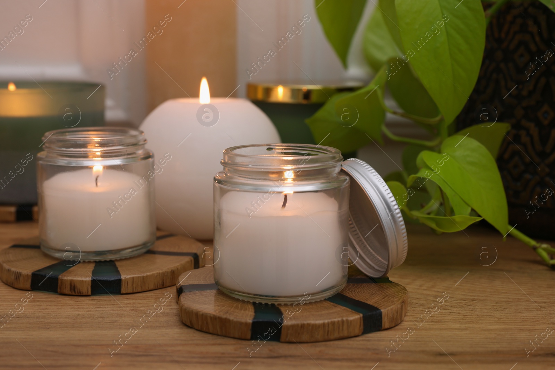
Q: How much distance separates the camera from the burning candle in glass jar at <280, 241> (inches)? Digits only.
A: 15
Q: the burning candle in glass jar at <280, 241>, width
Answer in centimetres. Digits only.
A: 7
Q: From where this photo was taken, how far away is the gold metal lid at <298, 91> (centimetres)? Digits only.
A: 54
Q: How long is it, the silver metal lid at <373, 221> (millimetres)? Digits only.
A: 61
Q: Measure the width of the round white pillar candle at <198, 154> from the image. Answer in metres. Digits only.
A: 0.09
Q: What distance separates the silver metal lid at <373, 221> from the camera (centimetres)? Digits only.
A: 43
